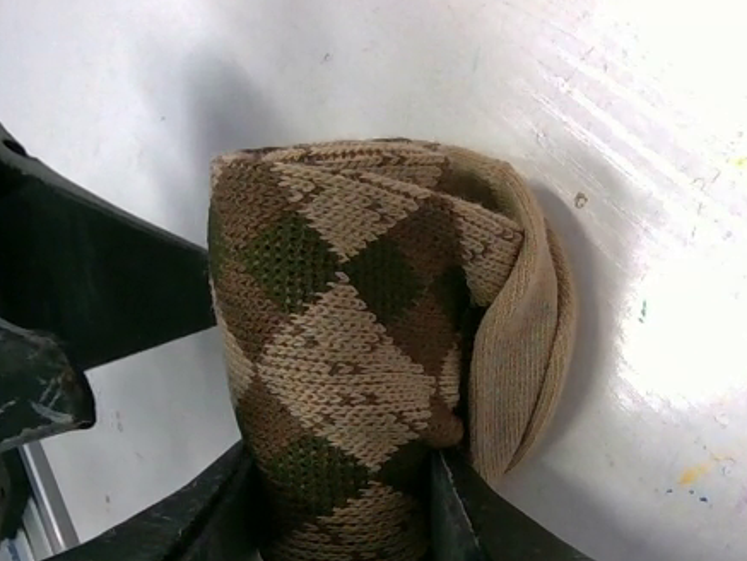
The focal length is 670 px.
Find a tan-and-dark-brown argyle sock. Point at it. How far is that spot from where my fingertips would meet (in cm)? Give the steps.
Where the fingertips would meet: at (348, 448), depth ≈ 14.9 cm
Tan-and-dark-brown argyle sock: at (361, 252), depth ≈ 10.6 cm
Forward = object depth − fingertip depth = 10.6 − 14.9 = -4.3 cm
Right of the fingertips ≈ 0.4 cm
Down from the fingertips ≈ -3.6 cm
Distance = √(forward² + right² + down²) = √((-4.3)² + 0.4² + (-3.6)²) = 5.6 cm
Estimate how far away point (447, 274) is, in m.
0.114
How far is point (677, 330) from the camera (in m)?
0.121
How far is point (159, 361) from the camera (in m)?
0.256
